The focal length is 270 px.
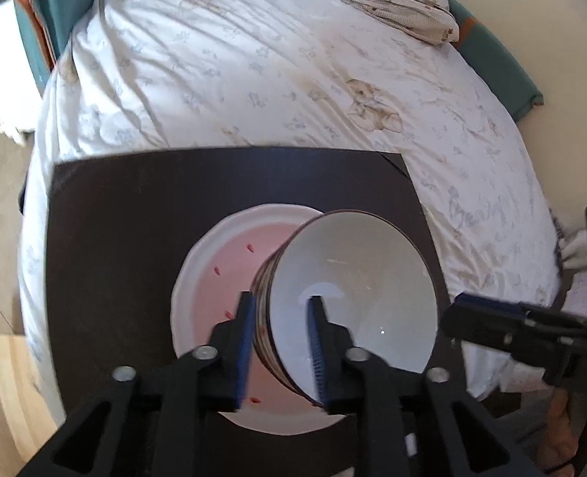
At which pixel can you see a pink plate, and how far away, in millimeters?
(225, 260), 222 millimeters

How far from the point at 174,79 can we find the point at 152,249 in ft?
0.792

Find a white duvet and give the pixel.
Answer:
[256,63]

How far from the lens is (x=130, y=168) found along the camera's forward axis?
24.1 cm

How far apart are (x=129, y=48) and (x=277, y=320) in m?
0.448

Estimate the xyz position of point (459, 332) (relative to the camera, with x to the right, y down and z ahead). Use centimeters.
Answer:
(8.5, 4.8, 11.3)

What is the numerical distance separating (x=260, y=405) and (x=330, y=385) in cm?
15.5

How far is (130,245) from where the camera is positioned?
0.721 feet

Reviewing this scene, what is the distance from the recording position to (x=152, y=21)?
30.7 cm

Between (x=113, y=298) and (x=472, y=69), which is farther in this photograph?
(x=472, y=69)

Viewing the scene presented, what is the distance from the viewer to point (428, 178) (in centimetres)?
39.7

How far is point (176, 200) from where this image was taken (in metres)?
0.251

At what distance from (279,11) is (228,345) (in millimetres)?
658

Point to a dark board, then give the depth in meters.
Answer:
(124, 216), 0.225 meters

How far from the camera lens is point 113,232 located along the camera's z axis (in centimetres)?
21.6

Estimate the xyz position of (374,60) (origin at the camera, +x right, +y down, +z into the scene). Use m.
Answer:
(0.182, -0.385, 0.476)

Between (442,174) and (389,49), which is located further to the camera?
(389,49)

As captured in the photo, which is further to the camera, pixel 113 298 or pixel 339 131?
pixel 339 131

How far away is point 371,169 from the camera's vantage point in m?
0.364

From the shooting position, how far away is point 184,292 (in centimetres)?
19.0
